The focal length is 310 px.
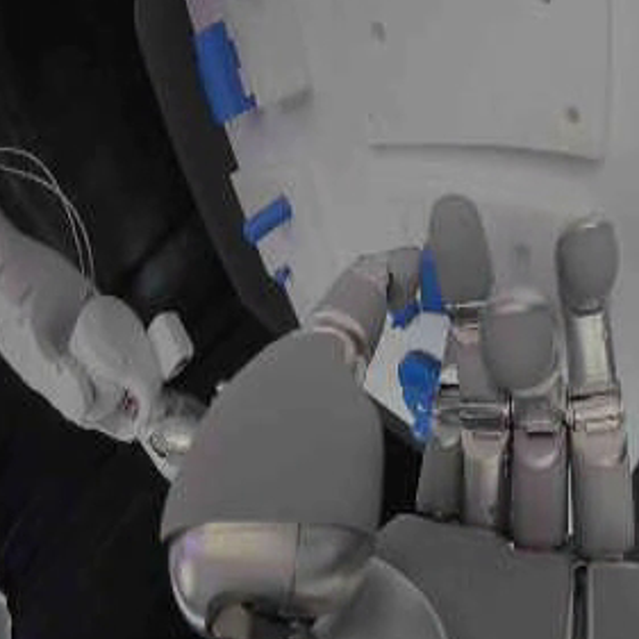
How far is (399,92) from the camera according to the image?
0.389 feet

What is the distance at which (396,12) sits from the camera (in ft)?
0.333

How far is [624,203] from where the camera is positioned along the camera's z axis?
6.7 centimetres

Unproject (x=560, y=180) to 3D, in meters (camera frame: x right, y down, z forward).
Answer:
(0.082, -0.042, 0.084)

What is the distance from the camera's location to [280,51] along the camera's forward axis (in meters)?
0.155

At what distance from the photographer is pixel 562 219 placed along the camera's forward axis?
0.087m

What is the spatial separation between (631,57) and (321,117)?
0.154 m

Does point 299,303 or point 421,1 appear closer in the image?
point 421,1

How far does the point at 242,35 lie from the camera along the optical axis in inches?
6.95

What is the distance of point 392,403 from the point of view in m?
0.305

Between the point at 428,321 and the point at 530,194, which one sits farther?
the point at 428,321

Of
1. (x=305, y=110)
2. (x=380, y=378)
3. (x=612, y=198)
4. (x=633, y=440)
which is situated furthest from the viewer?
(x=380, y=378)

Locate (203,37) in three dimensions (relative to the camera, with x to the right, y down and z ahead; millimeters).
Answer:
(-92, -155, 186)

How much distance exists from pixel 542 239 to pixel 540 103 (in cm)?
4.2

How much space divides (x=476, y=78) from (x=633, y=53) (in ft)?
0.179

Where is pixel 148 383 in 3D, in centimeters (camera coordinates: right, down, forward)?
(-16.7, 4.5, 28.4)

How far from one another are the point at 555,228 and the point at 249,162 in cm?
25.7

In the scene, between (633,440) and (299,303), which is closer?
(633,440)

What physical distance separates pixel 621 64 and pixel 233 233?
0.442 metres

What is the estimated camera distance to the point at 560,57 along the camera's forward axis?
2.49 inches

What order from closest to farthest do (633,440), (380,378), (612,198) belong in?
(612,198) < (633,440) < (380,378)

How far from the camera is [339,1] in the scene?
121 millimetres

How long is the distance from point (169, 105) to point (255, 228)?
32.3cm
